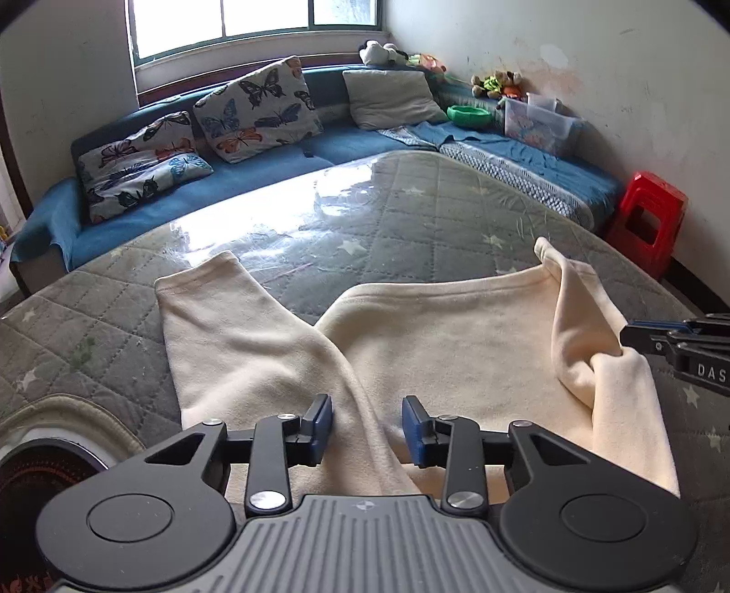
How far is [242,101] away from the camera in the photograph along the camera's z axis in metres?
1.350

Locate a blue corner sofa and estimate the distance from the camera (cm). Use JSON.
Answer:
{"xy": [273, 169], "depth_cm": 127.8}

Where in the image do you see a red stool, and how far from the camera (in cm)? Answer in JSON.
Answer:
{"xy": [648, 219], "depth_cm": 116.5}

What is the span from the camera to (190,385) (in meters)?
0.186

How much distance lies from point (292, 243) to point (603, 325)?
26.7 centimetres

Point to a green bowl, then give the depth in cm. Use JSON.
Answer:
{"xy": [470, 114], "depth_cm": 165.0}

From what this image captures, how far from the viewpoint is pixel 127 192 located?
42.62 inches

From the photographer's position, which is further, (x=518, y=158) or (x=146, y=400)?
(x=518, y=158)

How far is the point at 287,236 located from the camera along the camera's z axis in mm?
310

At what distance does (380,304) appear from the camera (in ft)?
0.735

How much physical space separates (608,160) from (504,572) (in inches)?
84.80

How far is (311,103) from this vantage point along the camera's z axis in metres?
1.560

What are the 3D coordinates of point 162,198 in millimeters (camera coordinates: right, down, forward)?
(-835, -502, 1135)

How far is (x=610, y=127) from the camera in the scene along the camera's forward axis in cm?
129.8

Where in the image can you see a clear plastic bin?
(540, 123)

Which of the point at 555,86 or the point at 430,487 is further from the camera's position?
the point at 555,86

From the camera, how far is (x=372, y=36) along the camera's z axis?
216.2 cm

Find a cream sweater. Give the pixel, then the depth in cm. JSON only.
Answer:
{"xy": [456, 347], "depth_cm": 21.0}

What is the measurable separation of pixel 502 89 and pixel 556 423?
7.426 ft

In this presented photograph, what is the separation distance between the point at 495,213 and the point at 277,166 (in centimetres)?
121.2

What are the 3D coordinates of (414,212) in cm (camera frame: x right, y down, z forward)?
(4.9, -11.5, 34.2)

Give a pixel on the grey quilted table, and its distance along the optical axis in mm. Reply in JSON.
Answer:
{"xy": [410, 215], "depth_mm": 336}
